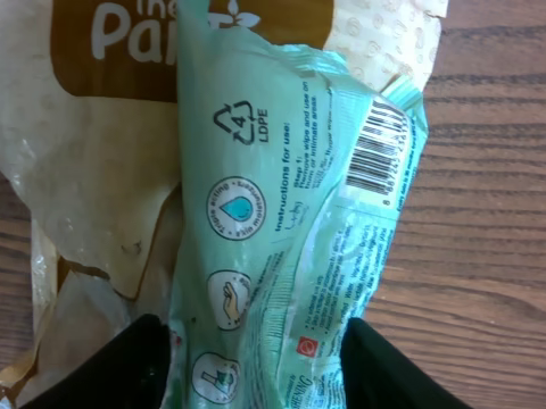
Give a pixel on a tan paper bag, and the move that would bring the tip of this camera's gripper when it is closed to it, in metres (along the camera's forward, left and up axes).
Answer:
(102, 148), offset (0.022, 0.049, 0.052)

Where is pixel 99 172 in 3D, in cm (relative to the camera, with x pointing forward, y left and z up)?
(11.8, 5.7, 1.1)

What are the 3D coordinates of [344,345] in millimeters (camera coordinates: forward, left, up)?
(91, -17, -34)

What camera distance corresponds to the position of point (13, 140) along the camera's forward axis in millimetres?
114

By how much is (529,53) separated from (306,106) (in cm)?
9.8

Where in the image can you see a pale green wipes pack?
(284, 227)

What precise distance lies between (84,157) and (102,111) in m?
0.016

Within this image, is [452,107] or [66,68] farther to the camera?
[452,107]

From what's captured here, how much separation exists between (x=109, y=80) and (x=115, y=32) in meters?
0.014

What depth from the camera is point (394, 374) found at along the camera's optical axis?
65 millimetres

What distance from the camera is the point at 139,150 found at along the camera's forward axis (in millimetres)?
119

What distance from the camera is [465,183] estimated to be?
14.8cm

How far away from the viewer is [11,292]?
0.141 metres

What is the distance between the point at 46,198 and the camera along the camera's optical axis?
0.119m

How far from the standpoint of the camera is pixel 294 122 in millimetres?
85

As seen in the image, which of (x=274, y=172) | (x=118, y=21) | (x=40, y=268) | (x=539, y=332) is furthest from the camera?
(x=539, y=332)

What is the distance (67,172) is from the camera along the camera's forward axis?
0.118 metres

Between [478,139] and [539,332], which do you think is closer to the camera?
[478,139]
